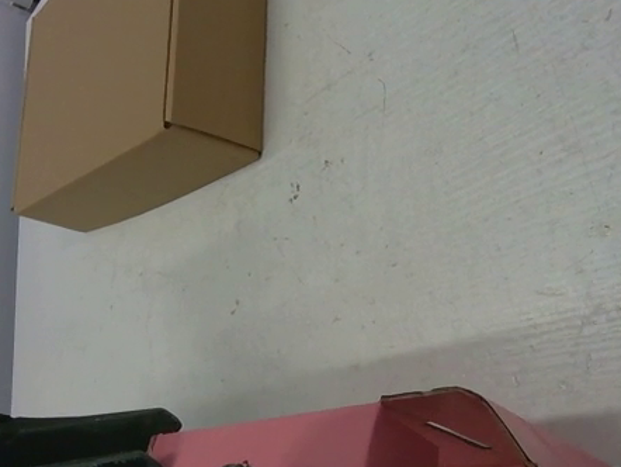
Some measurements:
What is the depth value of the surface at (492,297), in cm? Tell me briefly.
19.9 cm or so.
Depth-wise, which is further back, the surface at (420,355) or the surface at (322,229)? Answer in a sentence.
The surface at (322,229), it's more distant.
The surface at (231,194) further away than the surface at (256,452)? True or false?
true
